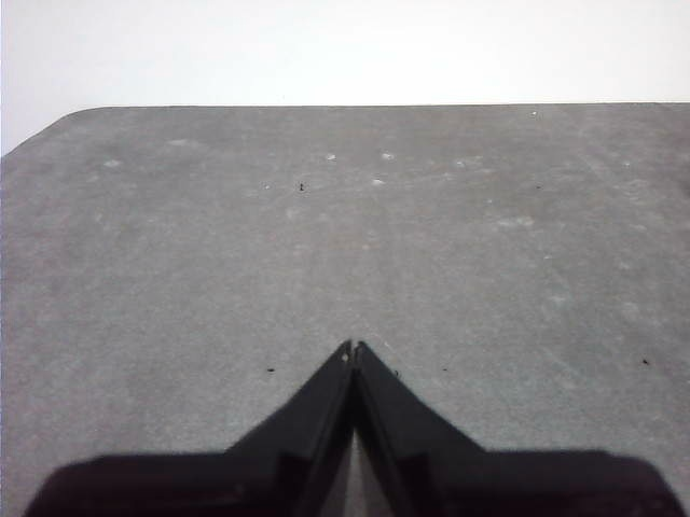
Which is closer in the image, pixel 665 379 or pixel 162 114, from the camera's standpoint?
pixel 665 379

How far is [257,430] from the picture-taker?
0.281 ft

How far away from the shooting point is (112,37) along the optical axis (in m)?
0.652

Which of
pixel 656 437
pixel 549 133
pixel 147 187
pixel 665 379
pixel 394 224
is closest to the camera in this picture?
pixel 656 437

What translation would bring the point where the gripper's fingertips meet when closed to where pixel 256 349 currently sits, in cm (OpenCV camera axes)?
(-5.7, 2.7, 15.8)

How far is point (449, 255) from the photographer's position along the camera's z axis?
37.8cm

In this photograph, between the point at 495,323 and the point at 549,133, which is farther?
the point at 549,133

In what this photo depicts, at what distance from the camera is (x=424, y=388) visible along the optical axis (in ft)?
0.876

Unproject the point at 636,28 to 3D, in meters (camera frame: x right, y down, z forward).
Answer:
(0.385, -0.314, 0.667)

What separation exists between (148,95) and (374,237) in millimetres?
474

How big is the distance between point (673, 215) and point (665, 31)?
389 millimetres

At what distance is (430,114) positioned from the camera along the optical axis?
2.205 ft

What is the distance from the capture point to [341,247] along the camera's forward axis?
0.388 meters

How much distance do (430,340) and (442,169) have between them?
0.267m

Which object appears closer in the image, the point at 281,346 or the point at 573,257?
the point at 281,346

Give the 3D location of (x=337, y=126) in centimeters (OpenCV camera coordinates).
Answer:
(-1.9, -17.1, 62.8)

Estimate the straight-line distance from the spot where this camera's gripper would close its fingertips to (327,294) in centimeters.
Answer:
20.4

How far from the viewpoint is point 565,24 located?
66.1 cm

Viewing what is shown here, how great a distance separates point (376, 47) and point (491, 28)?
0.155 metres

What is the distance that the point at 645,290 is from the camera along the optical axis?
34.3 centimetres

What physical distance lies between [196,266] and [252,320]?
80mm

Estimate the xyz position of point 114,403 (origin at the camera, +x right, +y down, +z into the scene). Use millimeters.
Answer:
(-124, 76, 257)

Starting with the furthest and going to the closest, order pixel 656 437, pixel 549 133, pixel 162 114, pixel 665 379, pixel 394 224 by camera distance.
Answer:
pixel 162 114, pixel 549 133, pixel 394 224, pixel 665 379, pixel 656 437

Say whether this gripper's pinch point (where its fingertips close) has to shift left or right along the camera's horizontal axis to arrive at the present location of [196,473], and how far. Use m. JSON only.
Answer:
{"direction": "left", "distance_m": 0.017}

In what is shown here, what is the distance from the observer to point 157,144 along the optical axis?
0.571m

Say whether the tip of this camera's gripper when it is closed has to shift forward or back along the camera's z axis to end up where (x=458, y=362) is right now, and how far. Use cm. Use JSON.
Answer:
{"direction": "forward", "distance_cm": 15.1}

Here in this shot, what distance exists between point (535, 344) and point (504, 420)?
0.065 m
